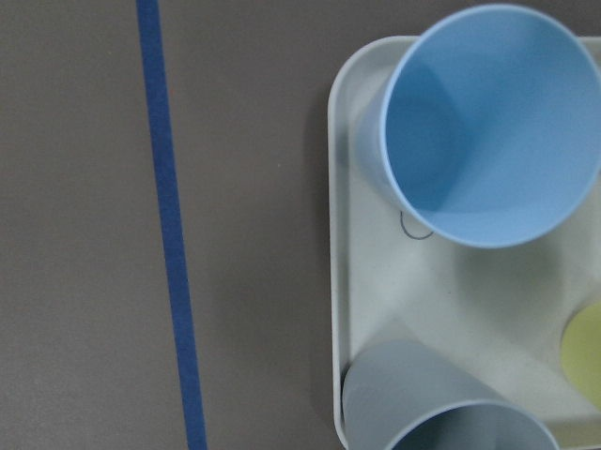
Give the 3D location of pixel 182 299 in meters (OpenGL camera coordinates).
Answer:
(-0.059, -0.036, -0.219)

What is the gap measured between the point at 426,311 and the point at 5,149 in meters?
0.222

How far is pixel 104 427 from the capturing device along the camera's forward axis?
223 mm

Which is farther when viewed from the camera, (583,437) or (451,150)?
(583,437)

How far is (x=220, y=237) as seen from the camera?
218 millimetres

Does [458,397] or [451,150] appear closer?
[458,397]

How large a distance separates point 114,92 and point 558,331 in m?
0.263

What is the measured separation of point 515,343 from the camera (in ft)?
0.788

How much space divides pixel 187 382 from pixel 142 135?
0.126m

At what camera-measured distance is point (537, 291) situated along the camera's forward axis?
0.238m

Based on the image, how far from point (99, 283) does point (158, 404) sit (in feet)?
0.228

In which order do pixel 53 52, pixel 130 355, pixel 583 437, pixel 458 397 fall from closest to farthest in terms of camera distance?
pixel 458 397
pixel 53 52
pixel 130 355
pixel 583 437

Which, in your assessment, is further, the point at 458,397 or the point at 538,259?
the point at 538,259

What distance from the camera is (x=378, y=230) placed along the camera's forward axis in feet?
0.732

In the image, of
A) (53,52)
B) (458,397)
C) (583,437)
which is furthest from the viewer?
(583,437)

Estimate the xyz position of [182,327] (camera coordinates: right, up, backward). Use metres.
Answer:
(-0.060, -0.051, -0.221)

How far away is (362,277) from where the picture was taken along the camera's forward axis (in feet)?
0.738

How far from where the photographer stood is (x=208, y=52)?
0.678 feet

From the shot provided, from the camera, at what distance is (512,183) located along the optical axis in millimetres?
173

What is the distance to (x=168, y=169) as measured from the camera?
21.1 centimetres

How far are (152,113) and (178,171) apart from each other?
0.096 ft

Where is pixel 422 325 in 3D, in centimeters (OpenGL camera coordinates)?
(6.4, -5.2, -23.2)

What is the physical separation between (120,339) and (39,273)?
50 millimetres
